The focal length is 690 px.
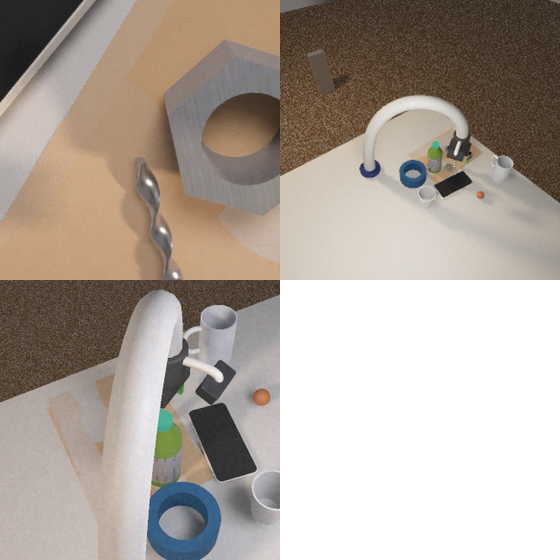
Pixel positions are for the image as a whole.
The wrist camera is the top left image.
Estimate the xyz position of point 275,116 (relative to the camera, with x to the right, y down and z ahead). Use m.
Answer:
(0.032, -0.005, 0.164)

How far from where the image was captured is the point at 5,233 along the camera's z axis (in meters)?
0.17

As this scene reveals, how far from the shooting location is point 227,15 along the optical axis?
0.510ft

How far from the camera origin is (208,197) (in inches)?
5.98

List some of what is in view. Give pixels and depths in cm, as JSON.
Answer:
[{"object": "nut", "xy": [265, 166], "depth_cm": 15.8}]

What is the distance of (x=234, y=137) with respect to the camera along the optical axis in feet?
0.54

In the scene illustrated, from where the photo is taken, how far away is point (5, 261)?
0.17 metres

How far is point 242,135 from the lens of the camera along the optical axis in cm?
16.5

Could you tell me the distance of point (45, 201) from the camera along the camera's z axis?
0.17 m

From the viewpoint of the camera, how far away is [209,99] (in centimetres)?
14.4
